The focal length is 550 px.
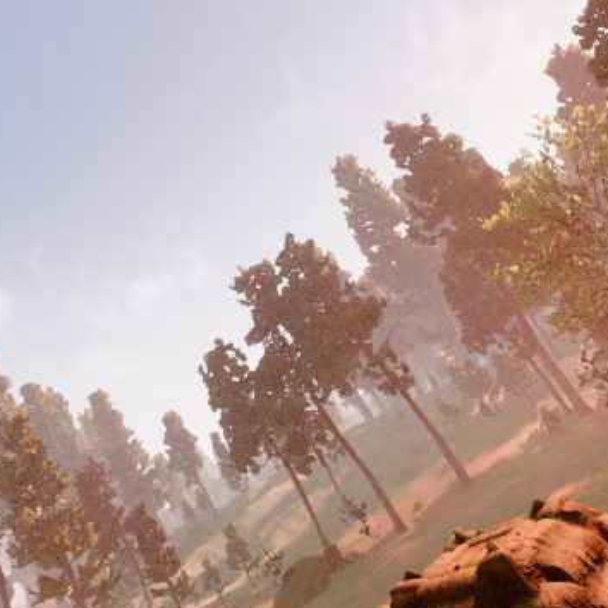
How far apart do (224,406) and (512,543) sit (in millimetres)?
61059

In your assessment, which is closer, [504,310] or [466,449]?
[504,310]

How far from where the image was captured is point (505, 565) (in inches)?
399

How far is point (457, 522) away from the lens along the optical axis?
49.9m

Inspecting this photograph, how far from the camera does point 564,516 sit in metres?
12.1

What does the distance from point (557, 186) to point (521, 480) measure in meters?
27.0

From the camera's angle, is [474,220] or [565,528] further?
[474,220]

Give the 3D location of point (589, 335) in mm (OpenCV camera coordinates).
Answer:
(27540, 3467, 58010)

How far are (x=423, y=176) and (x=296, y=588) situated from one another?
167ft

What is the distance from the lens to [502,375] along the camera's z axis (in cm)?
8164

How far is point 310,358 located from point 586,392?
36.6 meters

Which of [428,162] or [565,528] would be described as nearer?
[565,528]

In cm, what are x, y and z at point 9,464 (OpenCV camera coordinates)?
(-3624, 1978, 6207)

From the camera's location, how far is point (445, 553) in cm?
1335

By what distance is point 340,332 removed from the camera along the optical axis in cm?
6878

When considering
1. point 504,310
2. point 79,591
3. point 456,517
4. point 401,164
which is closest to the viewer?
point 456,517

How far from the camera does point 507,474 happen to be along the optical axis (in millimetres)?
60265

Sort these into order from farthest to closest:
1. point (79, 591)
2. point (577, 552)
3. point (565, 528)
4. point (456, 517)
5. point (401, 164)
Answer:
point (401, 164)
point (79, 591)
point (456, 517)
point (565, 528)
point (577, 552)

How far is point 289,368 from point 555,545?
2109 inches

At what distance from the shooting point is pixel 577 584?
32.9ft

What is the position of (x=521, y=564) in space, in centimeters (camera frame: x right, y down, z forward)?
(380, 469, 1006)

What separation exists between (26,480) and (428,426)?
48.1m

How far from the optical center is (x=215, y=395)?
2666 inches
